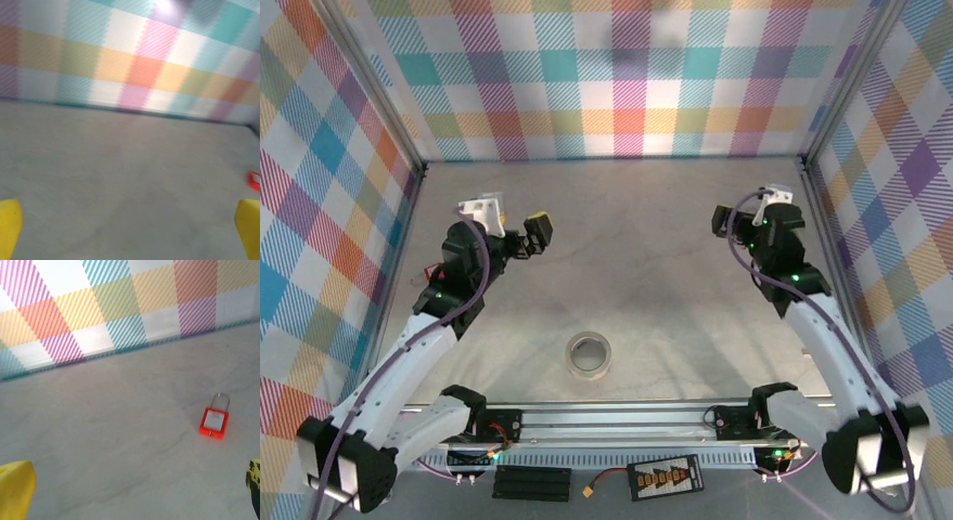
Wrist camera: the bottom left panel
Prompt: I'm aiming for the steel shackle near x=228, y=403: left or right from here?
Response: For the steel shackle near x=228, y=403, it's right.

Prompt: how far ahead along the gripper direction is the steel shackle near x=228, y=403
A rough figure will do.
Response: 26 cm more.

